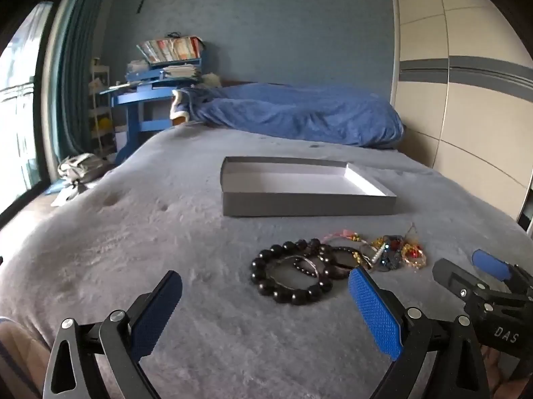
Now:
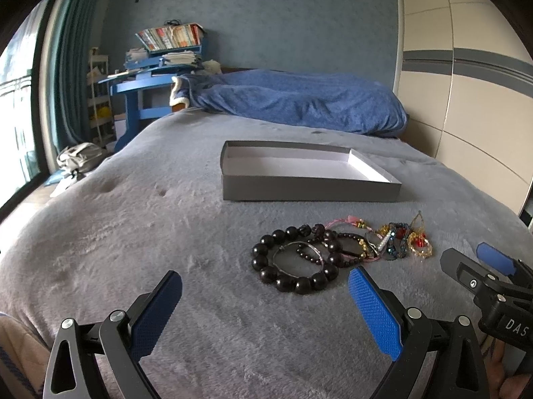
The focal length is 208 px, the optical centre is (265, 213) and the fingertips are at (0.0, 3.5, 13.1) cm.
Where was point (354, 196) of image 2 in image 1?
[349, 210]
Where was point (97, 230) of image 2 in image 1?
[102, 242]
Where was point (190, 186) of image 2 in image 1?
[191, 201]
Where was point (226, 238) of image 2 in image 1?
[226, 252]
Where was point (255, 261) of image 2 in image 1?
[254, 275]
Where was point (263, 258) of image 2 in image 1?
[261, 272]
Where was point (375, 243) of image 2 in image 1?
[370, 256]
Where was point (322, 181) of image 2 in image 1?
[318, 196]
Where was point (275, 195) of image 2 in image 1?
[273, 211]
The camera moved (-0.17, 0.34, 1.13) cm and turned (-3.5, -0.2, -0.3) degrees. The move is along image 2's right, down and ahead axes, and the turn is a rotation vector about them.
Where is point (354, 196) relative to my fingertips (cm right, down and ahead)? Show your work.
Match in image 1: (349, 210)
Lens distortion: small
Corrected for the turn = (349, 210) rotated by (3.5, 0.2, 0.3) degrees = (350, 198)
Shift in x = 350 - 354 = -4 px, too small to triangulate
Estimated depth ≈ 29.1 cm
Right of the camera ≈ 13.2 cm
Down from the camera ≈ -2.5 cm
Offset = (right, down, depth) - fingertips = (13.2, -2.5, 29.1) - (0.0, 3.5, 13.1) = (13.2, -6.0, 16.0) cm
Between the fingers? no
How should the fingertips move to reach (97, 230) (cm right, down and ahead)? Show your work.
Match in image 1: (102, 242)
Lens distortion: too large to triangulate
Estimated depth ≈ 18.4 cm
Right of the camera ≈ -19.7 cm
Down from the camera ≈ 2.0 cm
Offset = (right, down, depth) - fingertips = (-19.7, 2.0, 18.4) - (0.0, 3.5, 13.1) = (-19.7, -1.5, 5.3) cm
Between the fingers? no
